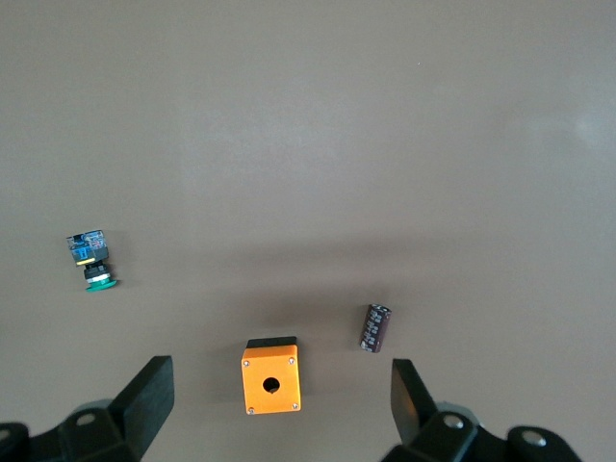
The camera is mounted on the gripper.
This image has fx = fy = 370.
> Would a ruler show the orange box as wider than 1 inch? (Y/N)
Y
